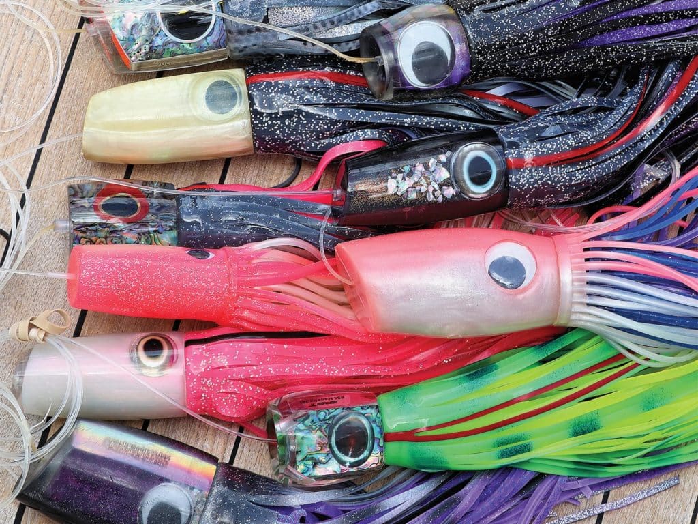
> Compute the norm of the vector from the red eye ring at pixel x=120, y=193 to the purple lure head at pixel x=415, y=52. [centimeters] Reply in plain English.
The distance is about 15.7 cm.
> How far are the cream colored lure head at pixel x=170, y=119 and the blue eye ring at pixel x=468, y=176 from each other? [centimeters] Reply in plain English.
14.6 cm or so.
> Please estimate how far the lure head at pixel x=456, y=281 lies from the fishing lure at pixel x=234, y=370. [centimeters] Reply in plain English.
~11.3 cm
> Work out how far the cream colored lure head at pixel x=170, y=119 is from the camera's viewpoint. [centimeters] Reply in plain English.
About 59.9 cm.
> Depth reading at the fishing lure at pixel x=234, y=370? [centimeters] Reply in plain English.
59.1 cm, roughly.
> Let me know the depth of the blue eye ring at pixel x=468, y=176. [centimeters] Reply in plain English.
It's 58.9 cm away.
